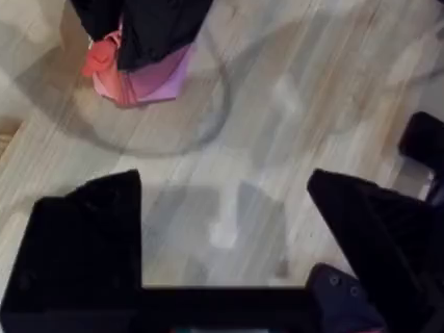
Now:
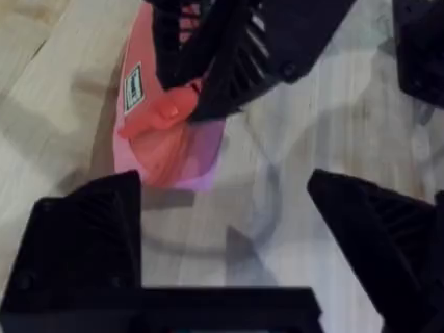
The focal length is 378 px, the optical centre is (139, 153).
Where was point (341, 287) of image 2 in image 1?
[270, 182]
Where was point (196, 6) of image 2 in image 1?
out of view
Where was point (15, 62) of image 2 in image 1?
out of view
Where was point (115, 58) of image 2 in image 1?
out of view
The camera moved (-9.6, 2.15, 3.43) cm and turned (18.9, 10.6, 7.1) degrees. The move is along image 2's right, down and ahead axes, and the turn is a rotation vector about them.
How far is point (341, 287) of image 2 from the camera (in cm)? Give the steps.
Match in image 1: (270, 182)
Lens distortion: small
Corrected for the turn = (270, 182) rotated by (-18.9, -10.6, -7.1) degrees = (213, 298)
Shift in x = 213 - 341 = -128 px
Pixels from centre = 213 - 139 = 74 px
Depth = (focal length · move right - pixels from centre · move ahead) / shift = (378 · (-9.6) - 74 · 3.43) / (-128) = (-3628.8 - 253.82) / (-128) = -3882.62 / (-128) = 30.3 cm
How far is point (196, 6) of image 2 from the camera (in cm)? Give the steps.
Match in image 1: out of view, so can't triangulate
Depth by eye ≈ 18.2 cm
